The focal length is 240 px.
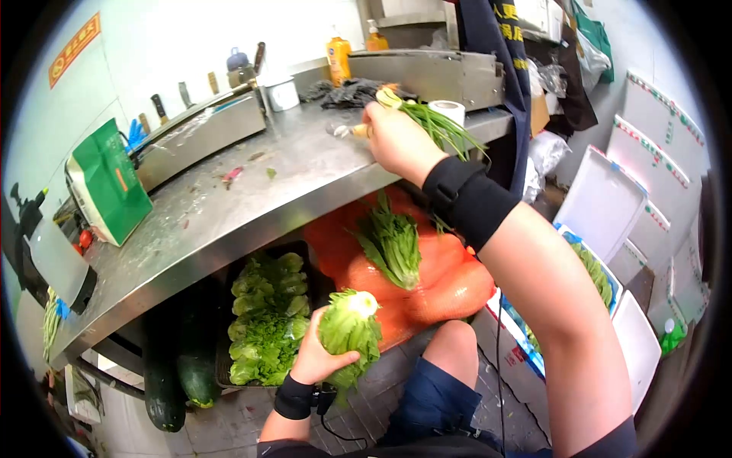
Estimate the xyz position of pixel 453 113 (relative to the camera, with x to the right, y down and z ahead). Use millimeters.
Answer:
(175, -215, 373)

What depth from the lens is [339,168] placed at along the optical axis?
333 mm

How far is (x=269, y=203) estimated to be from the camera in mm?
303

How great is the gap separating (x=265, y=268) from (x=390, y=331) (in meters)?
0.534

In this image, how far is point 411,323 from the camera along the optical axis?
1.985ft

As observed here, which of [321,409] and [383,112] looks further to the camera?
[321,409]

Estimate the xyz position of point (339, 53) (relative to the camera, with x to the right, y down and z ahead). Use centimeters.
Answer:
(-6.8, -63.5, 67.1)

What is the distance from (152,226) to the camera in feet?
1.114

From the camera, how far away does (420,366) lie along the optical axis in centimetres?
45.7

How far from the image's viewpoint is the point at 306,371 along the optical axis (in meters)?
0.323

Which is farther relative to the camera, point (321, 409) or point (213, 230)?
point (321, 409)

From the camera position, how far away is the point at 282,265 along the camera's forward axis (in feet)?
2.955

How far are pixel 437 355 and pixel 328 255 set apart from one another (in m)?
0.496

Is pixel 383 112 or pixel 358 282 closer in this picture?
pixel 383 112

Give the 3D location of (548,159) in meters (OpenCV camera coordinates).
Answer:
(0.859, -0.315, 0.771)

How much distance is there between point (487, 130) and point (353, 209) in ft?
1.476

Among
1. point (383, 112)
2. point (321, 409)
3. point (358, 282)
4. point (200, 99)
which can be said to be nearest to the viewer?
point (383, 112)

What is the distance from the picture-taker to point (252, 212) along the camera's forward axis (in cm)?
29.9

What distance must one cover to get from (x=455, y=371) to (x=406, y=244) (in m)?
0.322

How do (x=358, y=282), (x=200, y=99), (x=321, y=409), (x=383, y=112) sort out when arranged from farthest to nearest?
(x=200, y=99) → (x=358, y=282) → (x=321, y=409) → (x=383, y=112)

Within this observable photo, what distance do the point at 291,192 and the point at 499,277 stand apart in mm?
276

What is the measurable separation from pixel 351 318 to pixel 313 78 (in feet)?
2.642

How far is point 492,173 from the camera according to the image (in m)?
0.643
